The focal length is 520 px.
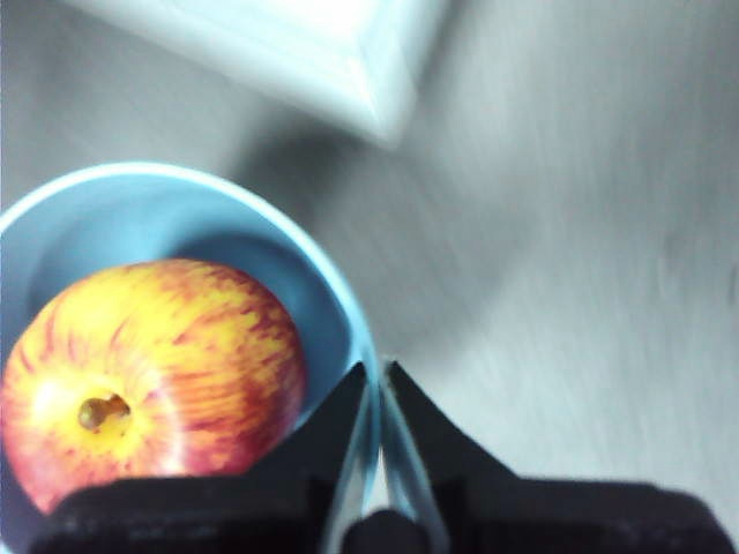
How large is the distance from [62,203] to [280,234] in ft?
0.185

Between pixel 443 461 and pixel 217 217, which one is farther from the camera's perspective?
pixel 217 217

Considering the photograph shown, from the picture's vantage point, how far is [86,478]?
11.8 centimetres

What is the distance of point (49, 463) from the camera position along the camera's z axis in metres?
0.119

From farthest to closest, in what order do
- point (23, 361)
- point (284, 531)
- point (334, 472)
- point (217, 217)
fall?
point (217, 217) > point (23, 361) > point (334, 472) > point (284, 531)

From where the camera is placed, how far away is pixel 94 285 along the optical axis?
5.03 inches

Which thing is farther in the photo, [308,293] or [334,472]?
[308,293]

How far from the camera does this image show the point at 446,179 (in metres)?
0.201

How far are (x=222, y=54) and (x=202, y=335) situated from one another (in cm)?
13.5

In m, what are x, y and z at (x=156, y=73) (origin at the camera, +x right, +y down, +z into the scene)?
(-0.091, -0.083, 0.214)

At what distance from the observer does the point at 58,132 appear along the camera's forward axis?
8.81 inches

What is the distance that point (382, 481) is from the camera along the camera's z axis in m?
0.216

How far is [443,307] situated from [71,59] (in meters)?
0.186

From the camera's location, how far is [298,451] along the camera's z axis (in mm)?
86

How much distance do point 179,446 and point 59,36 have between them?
0.193m

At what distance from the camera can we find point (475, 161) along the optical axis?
0.199m

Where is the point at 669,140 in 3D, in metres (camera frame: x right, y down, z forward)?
(0.104, -0.049, 0.188)
